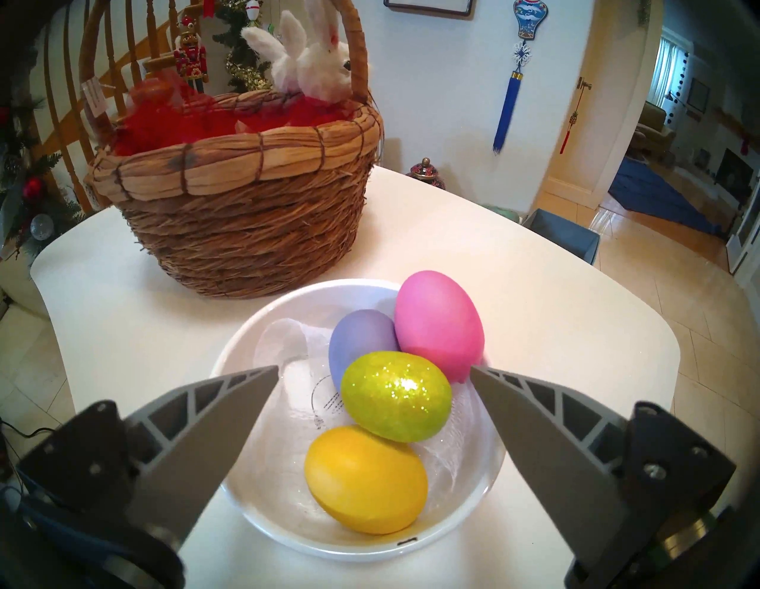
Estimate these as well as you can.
Would the purple egg @ (362, 332) need a longer hook than the glittery green egg @ (397, 393) to pull it in to the camera?
Answer: yes
Scanning the photo from its left edge to its right, does the centre come after or before the basket @ (246, 215)?
Answer: after
